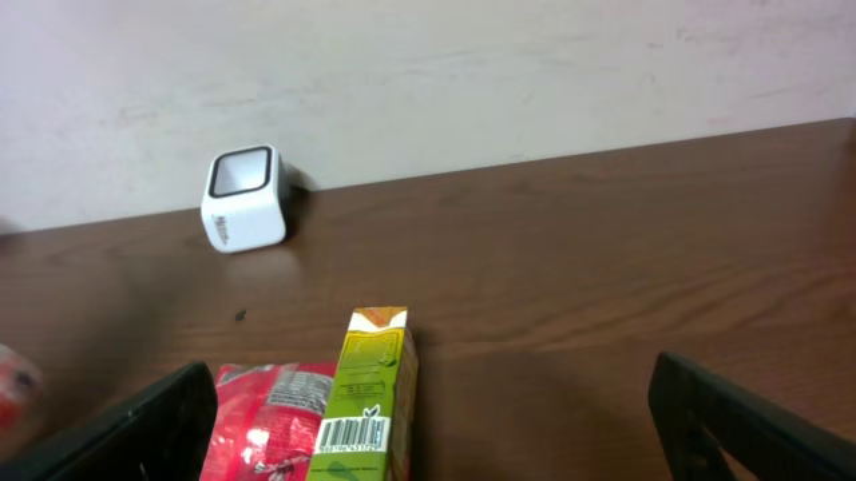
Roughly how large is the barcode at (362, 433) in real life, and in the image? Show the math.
Actual span ≈ 3.5 cm
Endpoints: (319, 435), (388, 433)
Span in pixels = √((388 − 319)² + (435 − 433)²) = 69 px
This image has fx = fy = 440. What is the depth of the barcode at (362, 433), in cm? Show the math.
Depth = focal length × actual span ÷ span in pixels = 440 × 3.5 ÷ 69 = 22.3 cm
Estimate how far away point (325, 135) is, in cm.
59.1
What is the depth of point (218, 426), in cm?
25.3
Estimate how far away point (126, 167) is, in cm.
61.6
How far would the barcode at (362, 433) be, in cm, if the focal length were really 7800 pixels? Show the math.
Depth = focal length × actual span ÷ span in pixels = 7800 × 3.5 ÷ 69 = 395.7 cm
